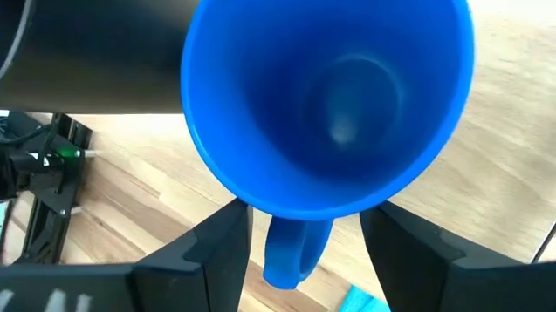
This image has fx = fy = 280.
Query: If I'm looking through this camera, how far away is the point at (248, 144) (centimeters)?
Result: Approx. 11.5 centimeters.
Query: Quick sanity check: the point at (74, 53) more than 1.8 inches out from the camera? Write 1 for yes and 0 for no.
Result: 1
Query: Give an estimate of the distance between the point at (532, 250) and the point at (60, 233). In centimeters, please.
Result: Approx. 63.3 centimeters.
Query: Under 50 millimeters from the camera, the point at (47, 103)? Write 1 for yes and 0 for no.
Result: 0
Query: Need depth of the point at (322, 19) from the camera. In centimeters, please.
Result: Approx. 12.5 centimeters.
